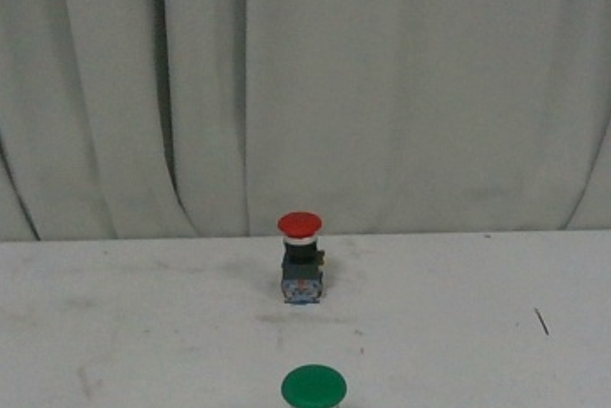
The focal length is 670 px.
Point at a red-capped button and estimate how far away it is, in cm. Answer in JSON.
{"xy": [298, 223], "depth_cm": 58.2}
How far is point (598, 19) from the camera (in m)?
0.57
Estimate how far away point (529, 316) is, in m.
0.58
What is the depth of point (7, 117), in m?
0.63
